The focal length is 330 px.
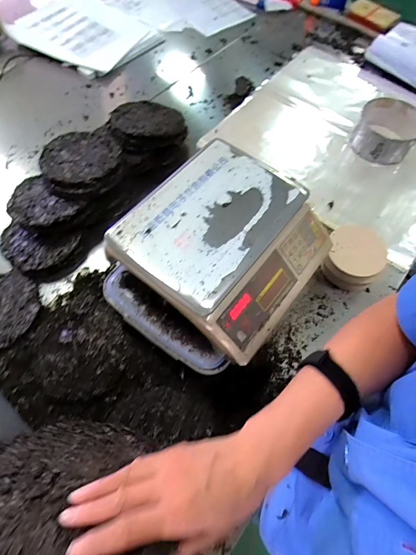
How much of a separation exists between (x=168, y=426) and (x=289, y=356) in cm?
34.1

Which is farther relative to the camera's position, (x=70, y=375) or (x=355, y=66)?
(x=355, y=66)

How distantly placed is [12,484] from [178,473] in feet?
0.51

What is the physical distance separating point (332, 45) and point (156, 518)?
5.491ft

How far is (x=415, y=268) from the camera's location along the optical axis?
2.931 feet

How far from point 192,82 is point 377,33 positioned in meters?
0.83

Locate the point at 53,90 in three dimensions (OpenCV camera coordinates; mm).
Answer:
(-538, -652, 1143)

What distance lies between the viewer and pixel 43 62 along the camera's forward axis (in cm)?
120.9

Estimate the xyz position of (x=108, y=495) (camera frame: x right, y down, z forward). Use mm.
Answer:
(-83, 182, 274)

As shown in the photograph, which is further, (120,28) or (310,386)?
(120,28)

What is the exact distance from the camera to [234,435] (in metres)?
0.30

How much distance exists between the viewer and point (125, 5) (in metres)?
1.35

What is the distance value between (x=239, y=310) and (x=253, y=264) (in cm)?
8.3

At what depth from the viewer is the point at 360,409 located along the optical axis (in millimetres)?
333

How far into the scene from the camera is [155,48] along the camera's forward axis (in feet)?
4.28

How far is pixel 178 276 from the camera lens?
53.9 centimetres

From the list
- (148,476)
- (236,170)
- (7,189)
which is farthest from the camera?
(7,189)

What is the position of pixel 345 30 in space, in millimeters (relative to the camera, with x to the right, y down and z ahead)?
(579, -1038, 1380)

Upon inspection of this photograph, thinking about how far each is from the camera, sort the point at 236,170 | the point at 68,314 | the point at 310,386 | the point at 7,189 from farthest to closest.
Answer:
the point at 7,189 → the point at 68,314 → the point at 236,170 → the point at 310,386

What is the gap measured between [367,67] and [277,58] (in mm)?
372

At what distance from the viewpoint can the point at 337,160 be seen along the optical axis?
109.7 centimetres

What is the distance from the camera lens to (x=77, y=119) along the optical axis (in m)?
1.08

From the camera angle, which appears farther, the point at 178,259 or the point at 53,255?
the point at 53,255
